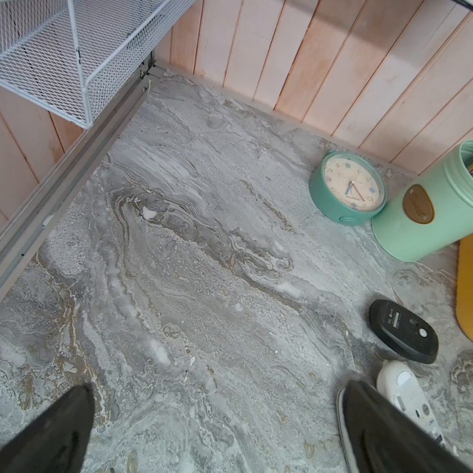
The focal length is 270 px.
The green clock has a width of 11 cm.
In this image, the depth of the green clock is roughly 44 cm.
